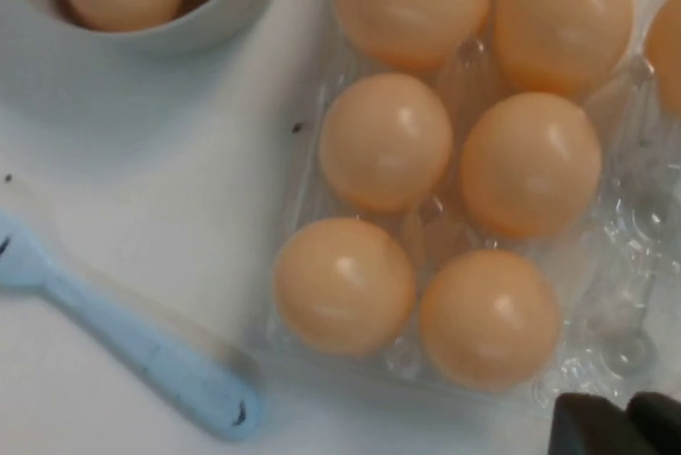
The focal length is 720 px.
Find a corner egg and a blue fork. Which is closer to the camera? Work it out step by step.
Corner egg: pixel (489, 318), depth ~ 21.8 cm
Blue fork: pixel (138, 340), depth ~ 31.4 cm
Depths: 21.8 < 31.4
Closer: corner egg
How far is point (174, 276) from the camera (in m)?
0.314
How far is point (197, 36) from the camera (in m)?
0.295
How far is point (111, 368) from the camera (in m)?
0.319
